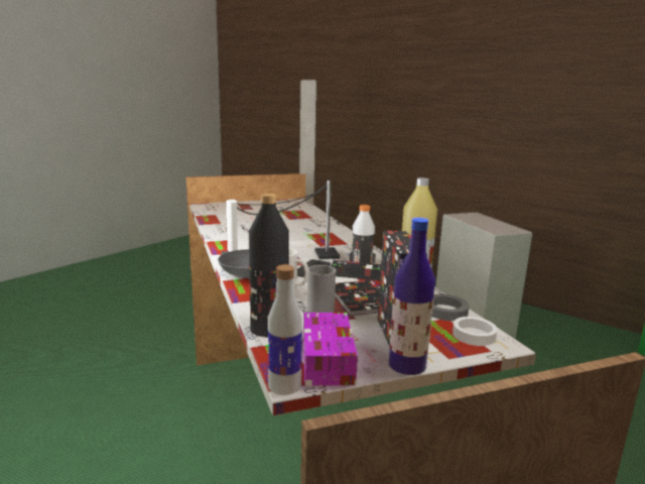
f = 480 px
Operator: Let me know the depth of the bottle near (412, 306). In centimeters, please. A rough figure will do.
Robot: 89 cm
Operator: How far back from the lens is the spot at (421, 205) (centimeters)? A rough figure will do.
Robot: 125 cm
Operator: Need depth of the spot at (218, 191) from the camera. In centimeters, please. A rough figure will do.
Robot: 235 cm
